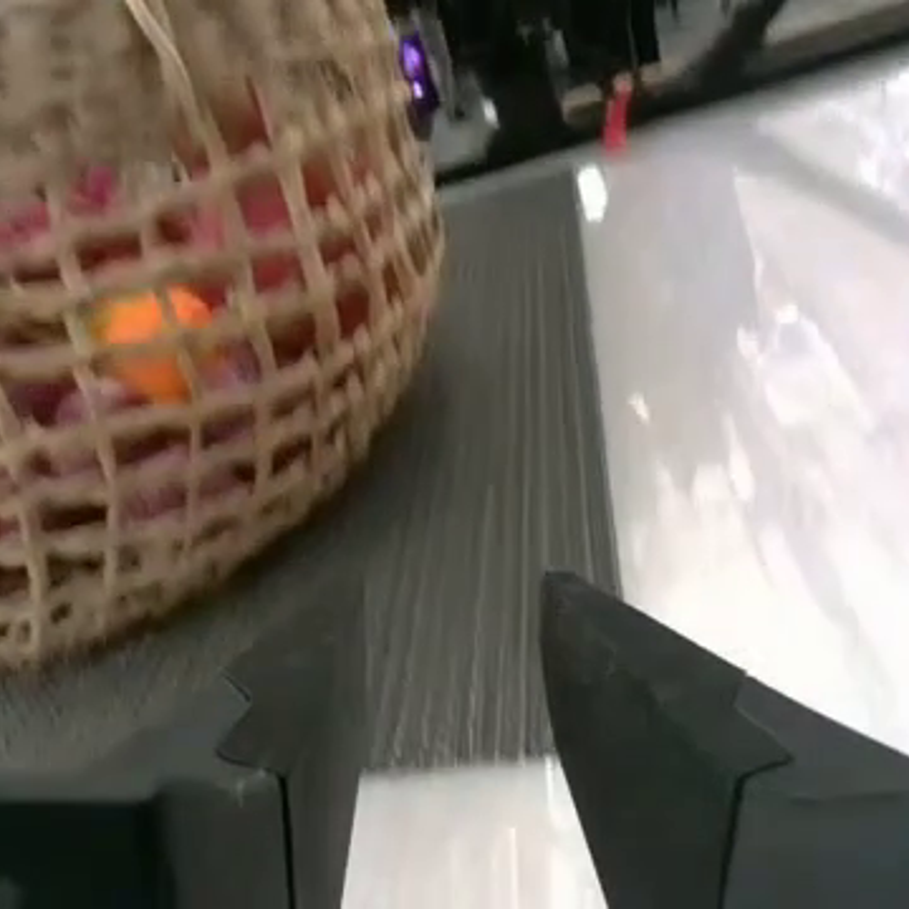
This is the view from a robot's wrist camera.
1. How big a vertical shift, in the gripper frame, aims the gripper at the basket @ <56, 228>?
1.5 in up
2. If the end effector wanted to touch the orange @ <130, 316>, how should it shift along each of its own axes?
3.4 in left, then 0.5 in up, then 5.7 in forward
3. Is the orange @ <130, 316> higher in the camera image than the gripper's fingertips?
yes
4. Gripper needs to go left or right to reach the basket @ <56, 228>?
left
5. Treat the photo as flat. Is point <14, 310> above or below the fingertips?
above
